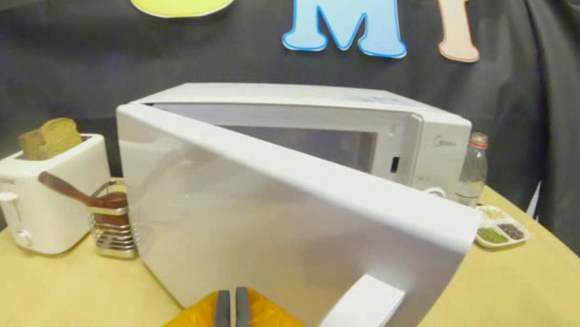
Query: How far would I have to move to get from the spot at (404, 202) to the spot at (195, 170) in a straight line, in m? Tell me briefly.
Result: Around 0.148 meters, point to point.
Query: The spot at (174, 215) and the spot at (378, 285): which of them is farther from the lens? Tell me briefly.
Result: It would be the spot at (174, 215).
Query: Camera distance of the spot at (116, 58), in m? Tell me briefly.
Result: Roughly 0.644 meters.
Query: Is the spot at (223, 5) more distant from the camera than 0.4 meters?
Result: Yep.
